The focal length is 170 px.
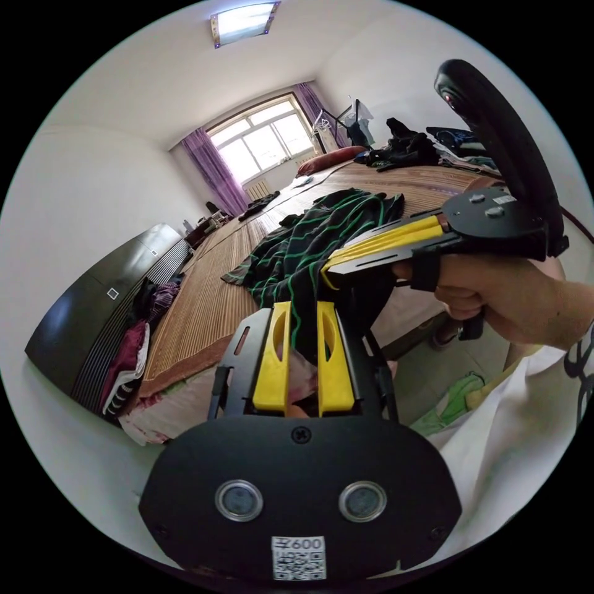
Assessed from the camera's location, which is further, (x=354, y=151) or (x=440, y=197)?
(x=354, y=151)

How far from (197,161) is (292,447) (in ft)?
20.22

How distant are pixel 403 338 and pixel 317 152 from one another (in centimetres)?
559.6

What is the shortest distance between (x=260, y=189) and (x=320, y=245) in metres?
5.40

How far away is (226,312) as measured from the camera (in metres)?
0.57

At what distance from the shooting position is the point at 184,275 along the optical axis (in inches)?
54.55

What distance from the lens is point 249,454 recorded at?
0.04 metres

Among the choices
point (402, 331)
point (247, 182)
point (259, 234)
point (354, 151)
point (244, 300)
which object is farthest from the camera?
point (247, 182)

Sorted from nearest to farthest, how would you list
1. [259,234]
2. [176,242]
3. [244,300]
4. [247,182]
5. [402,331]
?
1. [402,331]
2. [244,300]
3. [259,234]
4. [176,242]
5. [247,182]

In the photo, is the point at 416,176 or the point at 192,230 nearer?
the point at 416,176

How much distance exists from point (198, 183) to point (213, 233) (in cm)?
338.7

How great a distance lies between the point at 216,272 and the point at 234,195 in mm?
4877

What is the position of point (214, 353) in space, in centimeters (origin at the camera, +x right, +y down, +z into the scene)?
(-24.0, 13.9, 44.5)

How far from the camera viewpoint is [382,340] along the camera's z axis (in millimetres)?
421

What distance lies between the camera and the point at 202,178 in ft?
12.85

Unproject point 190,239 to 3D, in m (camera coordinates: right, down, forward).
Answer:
(-2.002, -1.166, 2.726)

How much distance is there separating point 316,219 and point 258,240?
410 millimetres

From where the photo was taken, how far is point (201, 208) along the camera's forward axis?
417.1 cm

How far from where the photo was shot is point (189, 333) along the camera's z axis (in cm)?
59.6

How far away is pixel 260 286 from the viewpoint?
548mm

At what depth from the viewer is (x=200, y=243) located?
261.5 centimetres

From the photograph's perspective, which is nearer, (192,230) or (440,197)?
(440,197)

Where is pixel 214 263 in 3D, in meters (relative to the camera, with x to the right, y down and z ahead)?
(-0.573, -0.265, 1.073)
